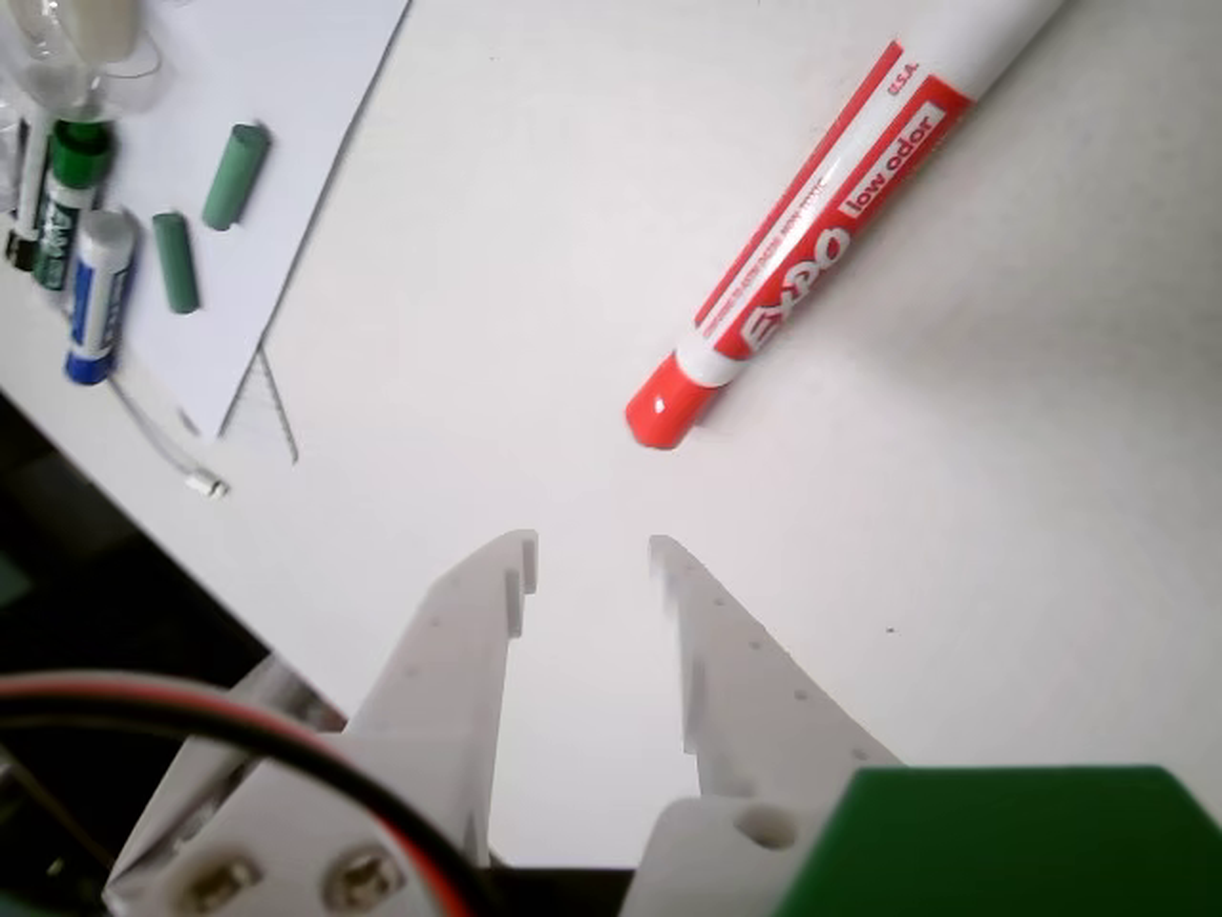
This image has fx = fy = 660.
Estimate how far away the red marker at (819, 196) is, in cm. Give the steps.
Real size ~ 1.7 cm
Edge pixels: (796, 176), (859, 231)
Size in pixels = sqrt((859 - 796)**2 + (231 - 176)**2) = 84 px
Distance = focal length * real size / size in pixels = 660 * 1.7 / 84 = 13.4 cm
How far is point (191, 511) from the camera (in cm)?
38.5
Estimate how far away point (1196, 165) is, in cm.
11.5
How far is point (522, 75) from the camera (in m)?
0.17
